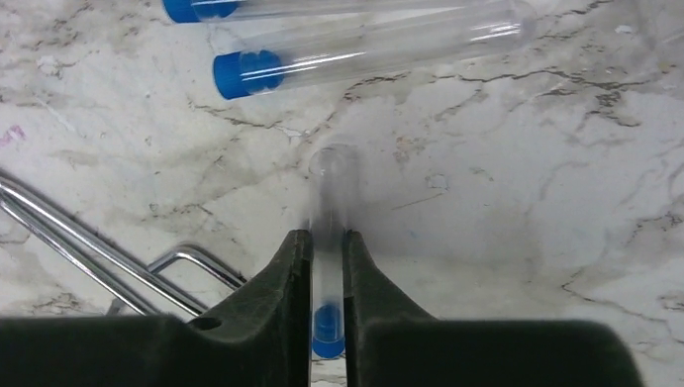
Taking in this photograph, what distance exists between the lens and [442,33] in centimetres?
11.3

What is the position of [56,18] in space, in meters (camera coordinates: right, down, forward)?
(-0.087, -0.053, 0.129)

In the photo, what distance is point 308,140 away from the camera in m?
0.135

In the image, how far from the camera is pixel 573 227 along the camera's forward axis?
0.443 feet

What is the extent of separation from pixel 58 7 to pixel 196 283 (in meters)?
0.107

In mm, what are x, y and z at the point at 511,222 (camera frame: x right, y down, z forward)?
(55, 9, 138)

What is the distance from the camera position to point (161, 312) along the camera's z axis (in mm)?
187

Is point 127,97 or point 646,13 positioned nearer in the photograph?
point 646,13

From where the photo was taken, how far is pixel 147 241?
0.169 meters

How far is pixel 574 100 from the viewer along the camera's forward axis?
0.381ft

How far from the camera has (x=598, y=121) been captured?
11.8 cm

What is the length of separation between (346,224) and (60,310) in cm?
14.8

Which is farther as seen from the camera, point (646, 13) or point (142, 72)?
point (142, 72)

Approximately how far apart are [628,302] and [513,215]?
5.4 centimetres

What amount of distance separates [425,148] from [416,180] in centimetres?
1.1

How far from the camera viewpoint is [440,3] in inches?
4.30

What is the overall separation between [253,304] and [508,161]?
0.086 m

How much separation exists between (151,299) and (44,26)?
0.366 feet

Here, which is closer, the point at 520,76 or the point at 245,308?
the point at 245,308

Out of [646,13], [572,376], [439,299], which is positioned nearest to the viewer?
[572,376]

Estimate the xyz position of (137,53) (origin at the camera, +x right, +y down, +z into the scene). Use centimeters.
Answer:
(-6.3, -4.3, 13.0)

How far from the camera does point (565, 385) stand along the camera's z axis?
0.030 metres

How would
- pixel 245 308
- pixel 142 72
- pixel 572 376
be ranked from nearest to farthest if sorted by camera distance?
pixel 572 376 < pixel 245 308 < pixel 142 72
